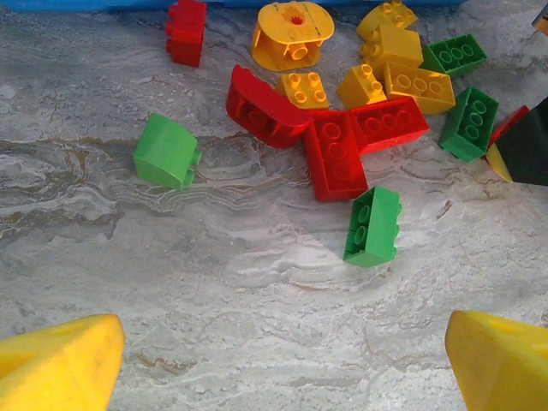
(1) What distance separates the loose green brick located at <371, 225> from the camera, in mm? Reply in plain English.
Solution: From the viewpoint of this photo, the loose green brick located at <371, 225> is 215 mm away.
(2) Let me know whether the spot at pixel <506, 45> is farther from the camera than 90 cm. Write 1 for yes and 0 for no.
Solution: 0
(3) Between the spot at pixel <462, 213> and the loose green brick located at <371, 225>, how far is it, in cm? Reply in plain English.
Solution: In the real scene, the loose green brick located at <371, 225> and the spot at pixel <462, 213> are separated by 11.5 cm, point to point.
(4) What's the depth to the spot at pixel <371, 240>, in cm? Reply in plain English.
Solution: From where the picture was taken, the spot at pixel <371, 240> is about 21.1 cm away.
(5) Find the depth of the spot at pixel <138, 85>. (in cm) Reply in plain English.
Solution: The range from the camera to the spot at pixel <138, 85> is 23.7 cm.
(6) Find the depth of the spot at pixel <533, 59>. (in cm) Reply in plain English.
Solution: The spot at pixel <533, 59> is at a depth of 38.1 cm.
